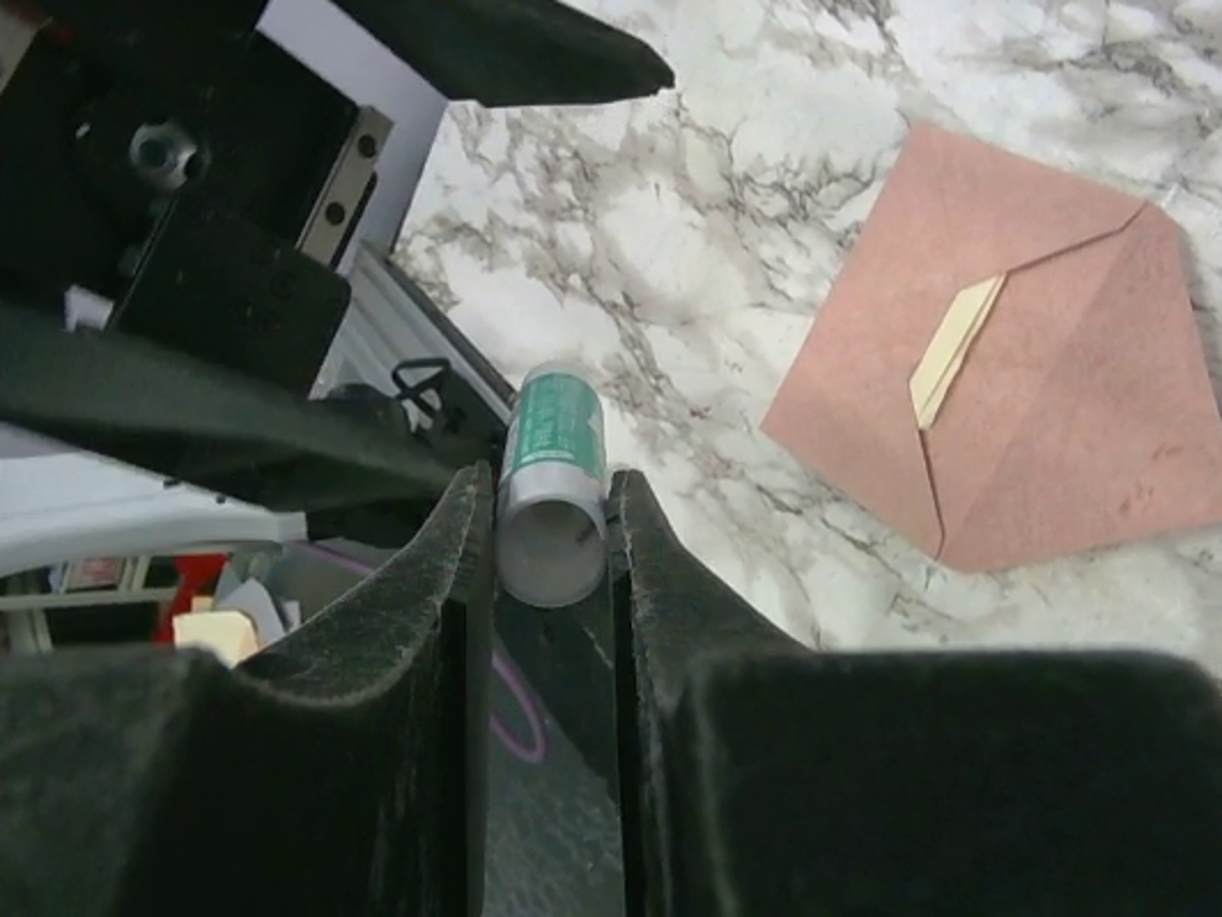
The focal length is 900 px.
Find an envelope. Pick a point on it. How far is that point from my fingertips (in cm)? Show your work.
Where the fingertips would meet: at (566, 490), depth ≈ 14.9 cm
Envelope: at (1011, 306), depth ≈ 36.9 cm
Forward = object depth - fingertip depth = 36.9 - 14.9 = 22.0 cm
Right of the fingertips ≈ 17.4 cm
Down from the fingertips ≈ -4.6 cm
Total distance = √(forward² + right² + down²) = √(22.0² + 17.4² + (-4.6)²) = 28.4 cm
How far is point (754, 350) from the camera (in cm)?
46.9
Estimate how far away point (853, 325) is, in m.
0.423
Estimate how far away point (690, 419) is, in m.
0.498
